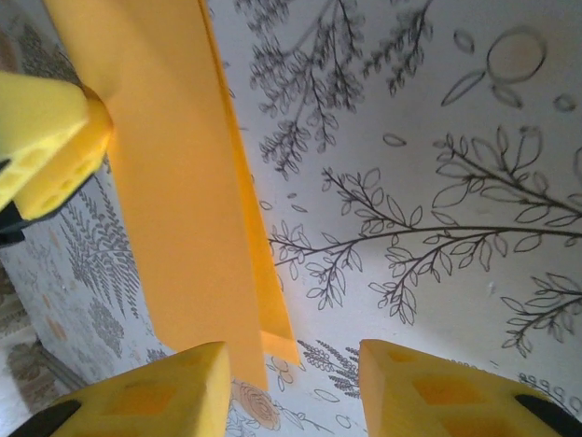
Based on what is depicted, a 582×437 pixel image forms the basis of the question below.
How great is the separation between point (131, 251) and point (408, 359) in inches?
6.72

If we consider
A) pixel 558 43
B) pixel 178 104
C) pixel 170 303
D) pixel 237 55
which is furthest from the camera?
pixel 170 303

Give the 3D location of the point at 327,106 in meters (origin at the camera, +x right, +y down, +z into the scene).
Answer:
(0.009, -0.028, 0.093)

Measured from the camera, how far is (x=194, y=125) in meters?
0.129

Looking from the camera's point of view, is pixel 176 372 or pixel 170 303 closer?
pixel 176 372

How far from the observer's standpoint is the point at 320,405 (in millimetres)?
142

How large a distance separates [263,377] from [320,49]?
13.6 cm

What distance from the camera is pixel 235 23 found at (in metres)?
0.102

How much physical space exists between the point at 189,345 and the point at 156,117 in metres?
0.123

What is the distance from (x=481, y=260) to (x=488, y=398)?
30 mm

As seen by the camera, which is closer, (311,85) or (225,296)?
(311,85)

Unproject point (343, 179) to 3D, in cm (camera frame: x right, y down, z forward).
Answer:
(1.4, -1.0, 9.8)

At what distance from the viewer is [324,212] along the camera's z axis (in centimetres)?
10.6

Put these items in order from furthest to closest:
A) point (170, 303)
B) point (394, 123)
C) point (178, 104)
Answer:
point (170, 303) → point (178, 104) → point (394, 123)

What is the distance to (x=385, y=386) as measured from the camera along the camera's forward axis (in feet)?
0.231

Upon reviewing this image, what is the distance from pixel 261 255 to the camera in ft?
0.430

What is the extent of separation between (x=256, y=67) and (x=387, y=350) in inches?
3.22

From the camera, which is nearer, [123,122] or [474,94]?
[474,94]

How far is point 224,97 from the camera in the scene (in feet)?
0.378

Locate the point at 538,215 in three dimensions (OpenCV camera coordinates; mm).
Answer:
(49, -1, 71)

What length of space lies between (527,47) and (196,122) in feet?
0.326

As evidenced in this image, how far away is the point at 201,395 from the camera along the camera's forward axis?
6.7 cm

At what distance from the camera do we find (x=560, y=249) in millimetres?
71
